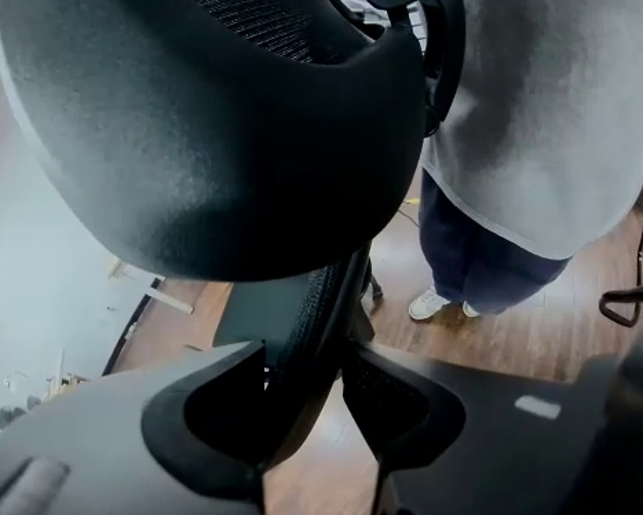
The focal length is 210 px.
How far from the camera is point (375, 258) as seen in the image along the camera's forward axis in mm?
1154

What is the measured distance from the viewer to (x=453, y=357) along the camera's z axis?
0.77 m

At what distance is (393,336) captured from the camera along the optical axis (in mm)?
913

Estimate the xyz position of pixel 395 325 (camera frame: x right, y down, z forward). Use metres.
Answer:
(0.347, 0.317, 0.935)

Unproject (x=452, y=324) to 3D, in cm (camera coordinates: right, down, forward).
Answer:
(57.7, 29.6, 83.5)

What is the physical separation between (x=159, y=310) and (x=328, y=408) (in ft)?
6.43

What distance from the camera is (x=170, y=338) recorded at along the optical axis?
1483 mm

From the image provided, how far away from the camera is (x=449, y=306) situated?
87.7cm

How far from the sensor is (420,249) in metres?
1.07

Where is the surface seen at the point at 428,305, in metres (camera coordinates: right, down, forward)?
(0.499, 0.222, 0.918)

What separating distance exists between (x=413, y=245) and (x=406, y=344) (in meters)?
0.52

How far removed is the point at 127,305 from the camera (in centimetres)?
173.7

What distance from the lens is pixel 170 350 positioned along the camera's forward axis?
140.8cm

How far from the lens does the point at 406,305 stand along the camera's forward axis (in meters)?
0.96
